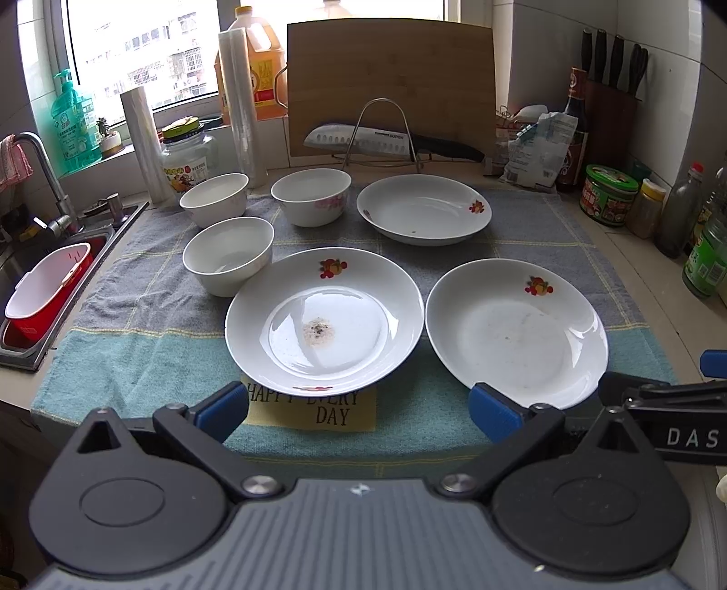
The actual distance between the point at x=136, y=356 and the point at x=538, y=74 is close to 78.9cm.
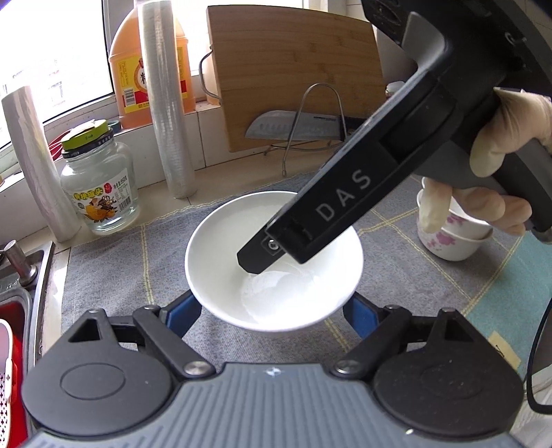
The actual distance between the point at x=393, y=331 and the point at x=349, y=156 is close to 6.1cm.
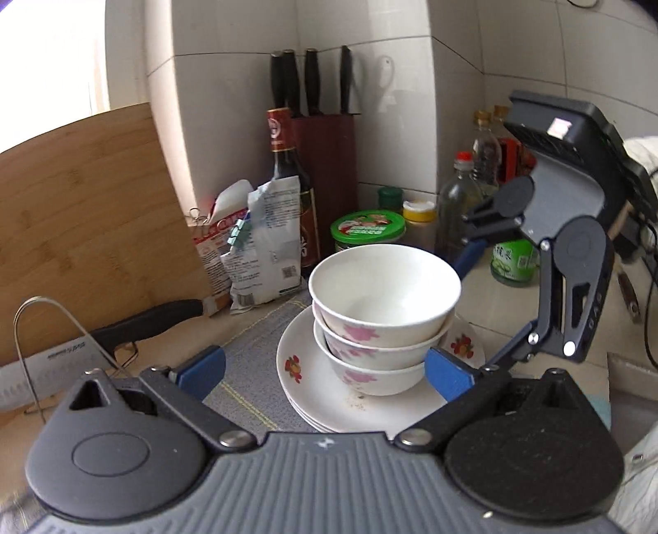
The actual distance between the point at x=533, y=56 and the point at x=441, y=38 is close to 42.4cm.
